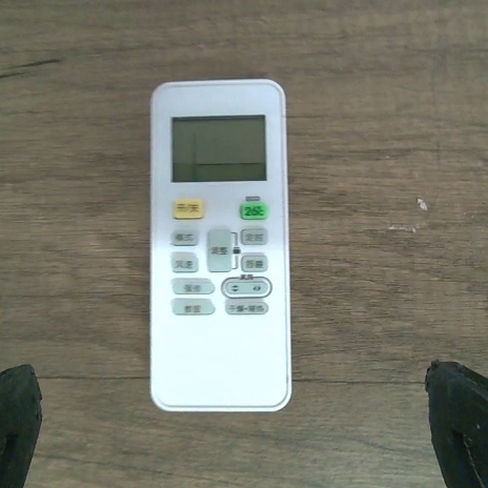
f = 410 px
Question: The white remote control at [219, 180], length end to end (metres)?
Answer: Approximately 0.132 metres.

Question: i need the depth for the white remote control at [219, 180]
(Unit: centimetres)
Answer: Approximately 16.4 centimetres.

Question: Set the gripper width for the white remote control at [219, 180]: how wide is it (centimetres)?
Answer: Approximately 5.4 centimetres.

